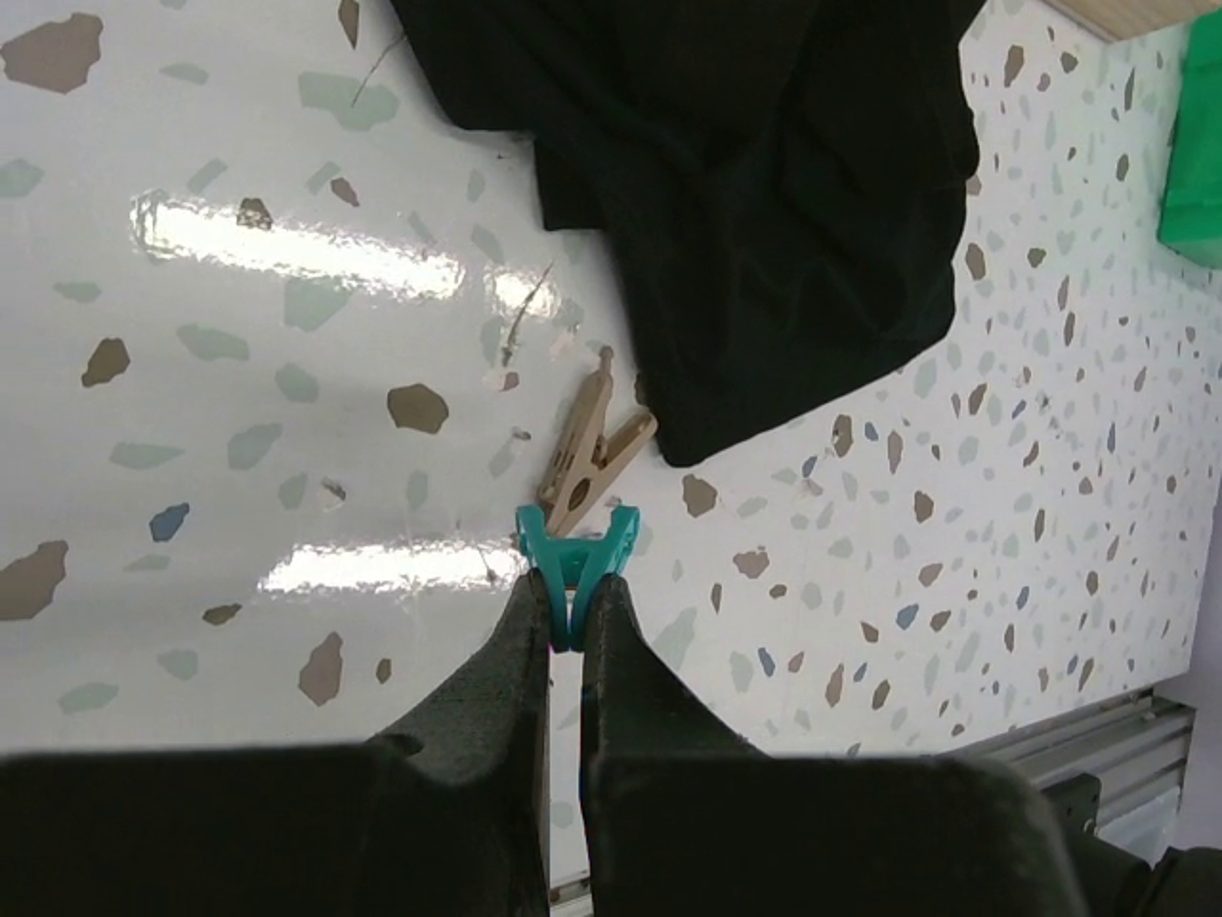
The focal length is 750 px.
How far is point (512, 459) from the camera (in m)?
0.240
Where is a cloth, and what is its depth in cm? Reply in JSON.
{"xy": [770, 153], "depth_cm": 25.4}
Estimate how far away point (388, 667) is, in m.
0.224
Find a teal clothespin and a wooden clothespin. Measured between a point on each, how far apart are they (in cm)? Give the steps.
Teal clothespin: pixel (569, 562), depth ≈ 15.2 cm
Wooden clothespin: pixel (587, 463), depth ≈ 24.3 cm
Gap in the image plane ≈ 2.0 cm
Depth gap = 24.3 - 15.2 = 9.1 cm
Distance = sqrt(gap in the image plane^2 + depth gap^2) = sqrt(2.0^2 + 9.1^2) = 9.3 cm
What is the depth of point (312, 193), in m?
0.196
